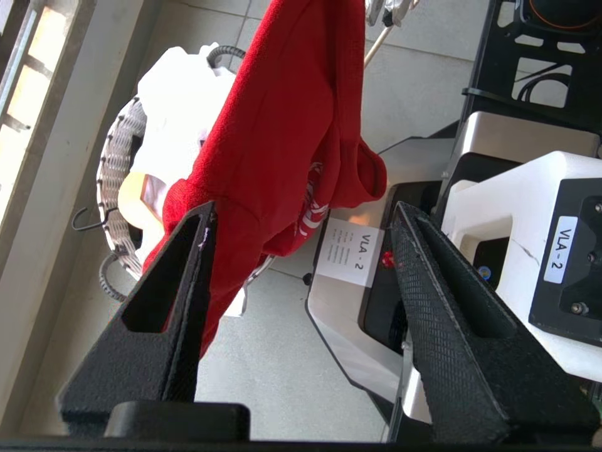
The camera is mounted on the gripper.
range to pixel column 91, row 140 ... 947 millimetres
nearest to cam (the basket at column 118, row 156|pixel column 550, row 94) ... pixel column 550, row 94
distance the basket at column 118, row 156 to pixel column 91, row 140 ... 319 millimetres
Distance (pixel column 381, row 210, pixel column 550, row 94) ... 292 millimetres
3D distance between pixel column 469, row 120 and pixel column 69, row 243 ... 920 millimetres
